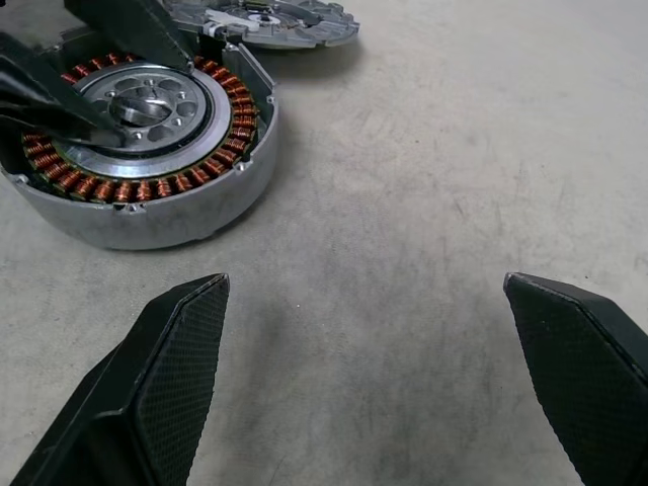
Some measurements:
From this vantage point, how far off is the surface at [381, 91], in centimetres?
Around 19.2 centimetres.

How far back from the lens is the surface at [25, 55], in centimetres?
Roughly 10.6 centimetres from the viewpoint.

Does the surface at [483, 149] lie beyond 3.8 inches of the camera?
yep

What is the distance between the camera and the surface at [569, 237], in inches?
I'd estimate 6.2 inches.

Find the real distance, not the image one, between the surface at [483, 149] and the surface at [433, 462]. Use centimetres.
Close to 13.1 centimetres.

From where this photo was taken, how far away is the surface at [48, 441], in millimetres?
Maybe 54 millimetres.

